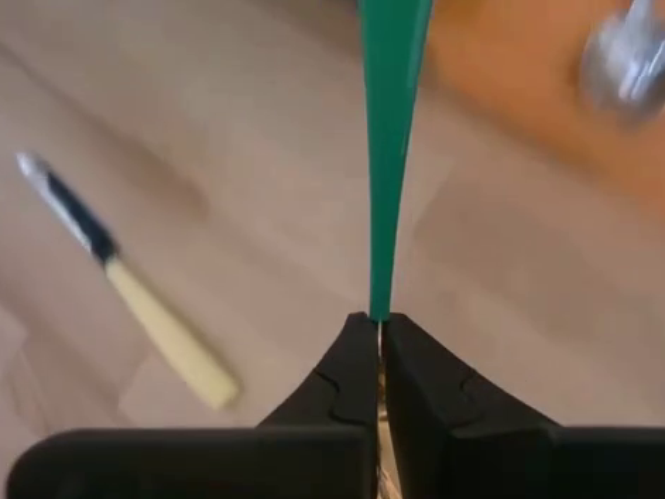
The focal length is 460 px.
Q: Need depth of the point at x=538, y=31 from the camera. (in millimeters)
A: 228 mm
Q: What's the z-distance of the point at x=469, y=110 from the camera, in millimeters?
A: 234 mm
Q: The point at x=558, y=468 and the point at x=633, y=267: how much farther off is the second one, in millimeters?
A: 174 mm
Q: Length of the straight line joining the point at x=516, y=371 and the point at x=633, y=267, in millimeters?
A: 73 mm
Q: distance from the point at x=316, y=134 to the point at x=558, y=468, in millimeters?
A: 234 mm
Q: Of the point at x=516, y=371 and the point at x=316, y=134, which one is farther from the camera?
A: The point at x=316, y=134
